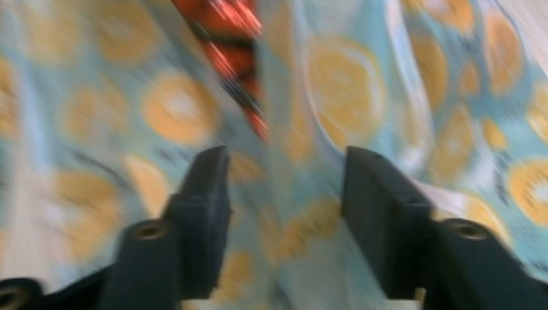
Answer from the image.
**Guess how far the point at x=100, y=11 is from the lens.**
About 20.9 cm from the camera.

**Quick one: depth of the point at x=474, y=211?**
Somewhere near 22.3 cm.

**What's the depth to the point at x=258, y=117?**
I'd say 21.7 cm.

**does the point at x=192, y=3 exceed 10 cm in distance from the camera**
Yes.

